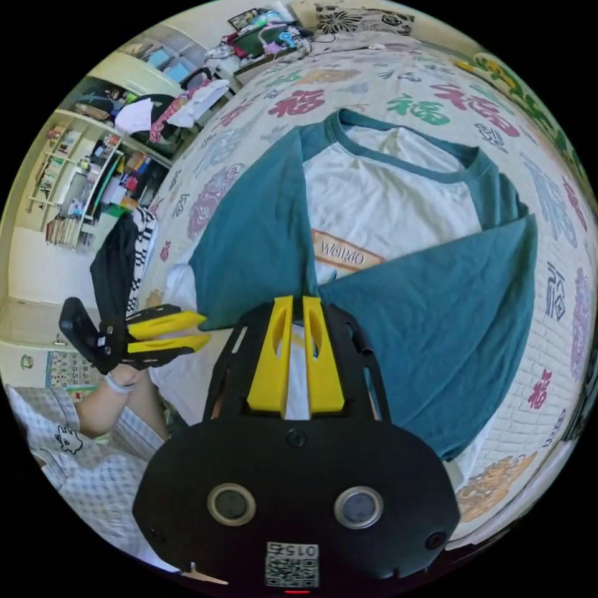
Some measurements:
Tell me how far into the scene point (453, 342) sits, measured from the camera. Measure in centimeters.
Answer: The z-distance from the camera to point (453, 342) is 11.4 cm.
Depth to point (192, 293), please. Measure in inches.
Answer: Point (192, 293) appears at a camera distance of 9.9 in.
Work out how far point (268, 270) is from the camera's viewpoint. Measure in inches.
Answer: In camera coordinates, point (268, 270) has a depth of 7.6 in.
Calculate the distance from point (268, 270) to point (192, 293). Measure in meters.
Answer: The real-world distance between point (268, 270) and point (192, 293) is approximately 0.149 m.
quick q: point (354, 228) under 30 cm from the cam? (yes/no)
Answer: yes
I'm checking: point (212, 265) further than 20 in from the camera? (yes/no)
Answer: no
